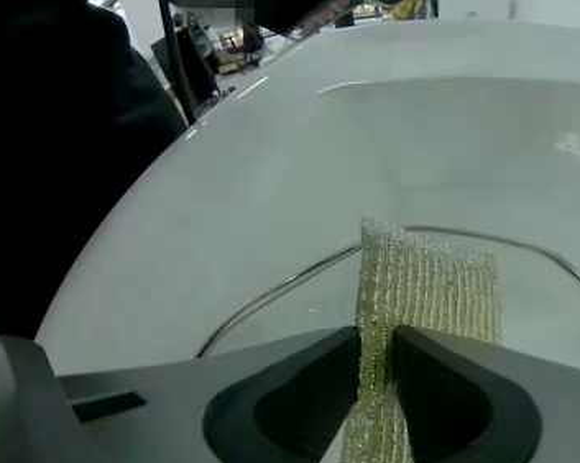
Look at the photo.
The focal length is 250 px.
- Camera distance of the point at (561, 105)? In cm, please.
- The point at (561, 105) lies at roughly 11.7 cm from the camera.
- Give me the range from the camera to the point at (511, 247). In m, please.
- In camera coordinates, the point at (511, 247) has a depth of 0.165 m.
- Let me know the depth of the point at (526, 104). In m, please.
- Seen from the camera, the point at (526, 104) lies at a depth of 0.137 m.
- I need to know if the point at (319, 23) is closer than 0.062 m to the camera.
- no
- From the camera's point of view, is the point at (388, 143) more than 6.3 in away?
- yes
